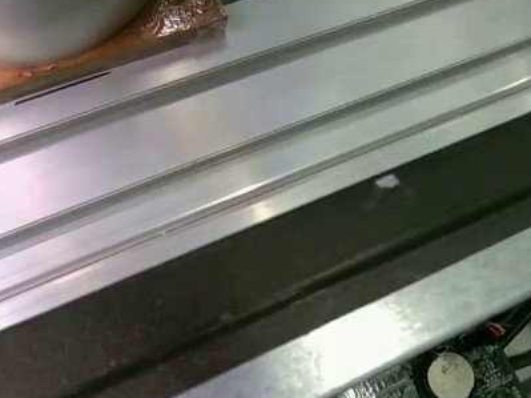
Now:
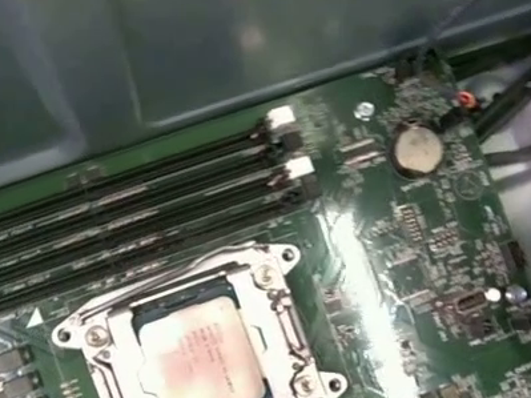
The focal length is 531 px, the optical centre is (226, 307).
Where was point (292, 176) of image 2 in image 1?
out of view
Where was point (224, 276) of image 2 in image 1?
out of view
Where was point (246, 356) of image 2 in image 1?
out of view
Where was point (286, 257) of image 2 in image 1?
out of view
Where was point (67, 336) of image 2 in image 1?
out of view
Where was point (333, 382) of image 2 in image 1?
out of view
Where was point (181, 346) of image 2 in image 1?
out of view
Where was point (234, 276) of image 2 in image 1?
out of view
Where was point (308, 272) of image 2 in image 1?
out of view
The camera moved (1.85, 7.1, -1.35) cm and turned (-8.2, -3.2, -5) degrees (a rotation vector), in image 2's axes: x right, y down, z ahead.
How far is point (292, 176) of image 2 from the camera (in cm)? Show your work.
Match in image 1: out of view, so can't triangulate
Estimated depth ≈ 20.0 cm
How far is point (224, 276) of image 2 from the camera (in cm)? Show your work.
Match in image 1: out of view, so can't triangulate
Estimated depth ≈ 20.8 cm
